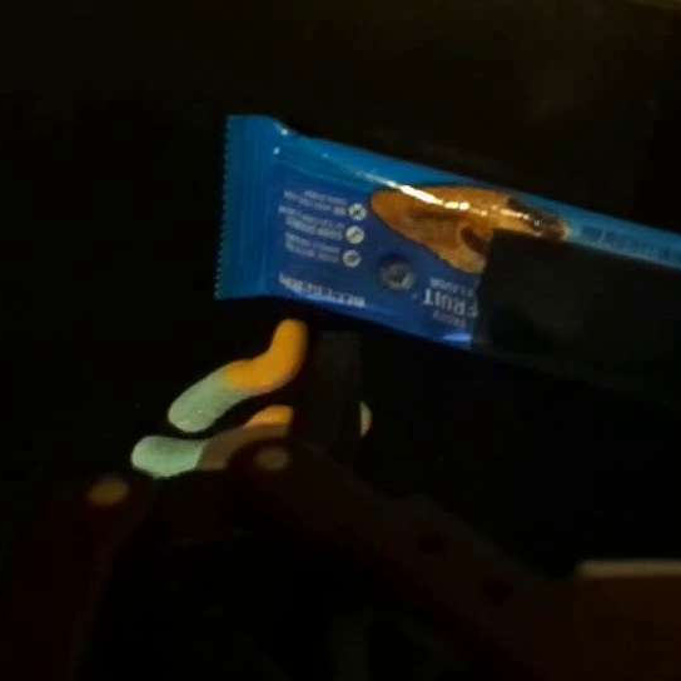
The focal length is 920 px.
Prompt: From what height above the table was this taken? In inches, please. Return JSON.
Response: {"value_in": 8.2}

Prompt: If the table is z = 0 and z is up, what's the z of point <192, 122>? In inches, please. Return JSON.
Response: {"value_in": 0.0}

